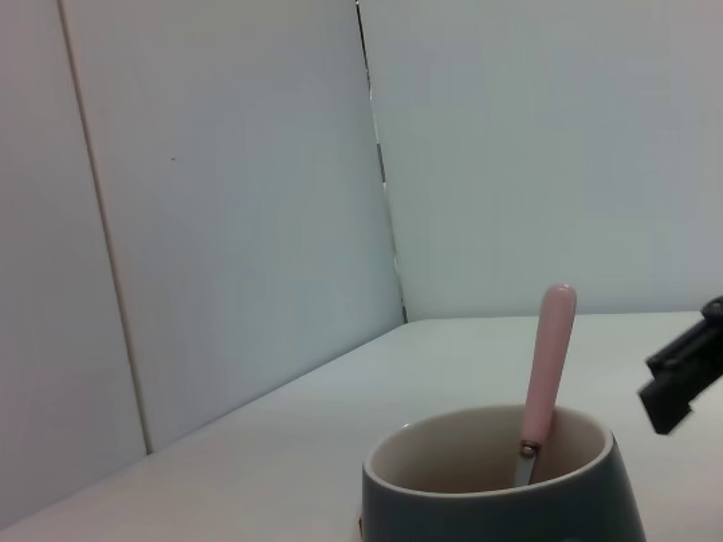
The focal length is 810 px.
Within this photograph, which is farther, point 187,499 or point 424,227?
point 424,227

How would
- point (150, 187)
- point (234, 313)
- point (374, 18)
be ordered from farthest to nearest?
point (374, 18)
point (234, 313)
point (150, 187)

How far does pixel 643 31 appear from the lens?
2.427ft

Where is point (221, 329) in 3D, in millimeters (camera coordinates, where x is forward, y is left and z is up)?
(675, 114, -48)

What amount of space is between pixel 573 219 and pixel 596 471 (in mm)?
606

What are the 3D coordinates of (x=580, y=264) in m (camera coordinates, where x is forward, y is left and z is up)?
(0.814, -0.219, 0.006)

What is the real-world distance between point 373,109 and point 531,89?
18.5 cm

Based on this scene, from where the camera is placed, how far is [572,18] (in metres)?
0.772

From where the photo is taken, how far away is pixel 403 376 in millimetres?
701

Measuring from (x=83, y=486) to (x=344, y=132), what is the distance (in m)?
0.444

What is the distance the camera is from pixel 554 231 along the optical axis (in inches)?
32.38

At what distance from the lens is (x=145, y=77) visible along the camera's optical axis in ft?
2.040

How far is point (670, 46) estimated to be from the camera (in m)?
0.730

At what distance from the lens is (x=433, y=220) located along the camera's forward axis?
35.30 inches

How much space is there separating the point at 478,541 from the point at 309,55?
655 mm

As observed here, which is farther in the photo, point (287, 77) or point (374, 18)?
point (374, 18)

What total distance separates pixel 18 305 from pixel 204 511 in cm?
17.6

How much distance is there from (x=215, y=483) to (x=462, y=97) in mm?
495

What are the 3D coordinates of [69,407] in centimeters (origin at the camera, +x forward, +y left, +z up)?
(54.9, 19.3, -9.0)

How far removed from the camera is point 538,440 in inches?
10.93

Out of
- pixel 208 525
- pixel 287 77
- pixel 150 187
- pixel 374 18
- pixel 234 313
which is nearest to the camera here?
pixel 208 525

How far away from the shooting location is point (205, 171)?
2.199 ft
